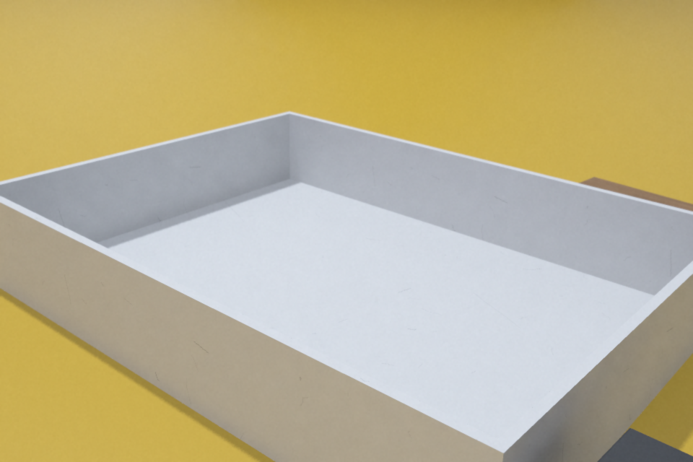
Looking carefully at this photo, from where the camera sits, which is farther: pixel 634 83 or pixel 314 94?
pixel 634 83

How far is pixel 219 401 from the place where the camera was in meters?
0.27

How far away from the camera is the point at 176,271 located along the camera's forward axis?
0.39 metres

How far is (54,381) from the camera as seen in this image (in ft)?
0.98

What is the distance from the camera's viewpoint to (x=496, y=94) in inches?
30.80

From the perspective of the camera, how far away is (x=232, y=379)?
263 mm

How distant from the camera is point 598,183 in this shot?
1.449ft

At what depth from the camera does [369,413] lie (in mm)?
222

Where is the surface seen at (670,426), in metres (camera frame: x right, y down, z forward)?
(0.118, 0.071, 0.284)

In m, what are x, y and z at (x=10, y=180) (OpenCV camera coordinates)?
(-0.160, -0.024, 0.370)

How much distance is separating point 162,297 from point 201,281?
0.10m

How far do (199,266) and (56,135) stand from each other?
285 mm

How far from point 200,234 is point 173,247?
2.1 centimetres

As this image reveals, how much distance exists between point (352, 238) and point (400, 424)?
21.9cm

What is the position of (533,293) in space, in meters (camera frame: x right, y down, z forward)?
(0.090, 0.030, 0.372)

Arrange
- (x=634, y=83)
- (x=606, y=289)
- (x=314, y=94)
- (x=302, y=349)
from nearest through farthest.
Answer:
(x=302, y=349) → (x=606, y=289) → (x=314, y=94) → (x=634, y=83)

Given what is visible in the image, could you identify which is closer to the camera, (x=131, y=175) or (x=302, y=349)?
(x=302, y=349)

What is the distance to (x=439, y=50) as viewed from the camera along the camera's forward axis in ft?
3.35

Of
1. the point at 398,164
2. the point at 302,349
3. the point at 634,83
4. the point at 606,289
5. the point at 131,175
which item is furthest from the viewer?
the point at 634,83

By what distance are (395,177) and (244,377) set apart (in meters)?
0.23

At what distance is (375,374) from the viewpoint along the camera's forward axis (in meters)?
0.30

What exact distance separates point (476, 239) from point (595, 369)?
0.20 meters
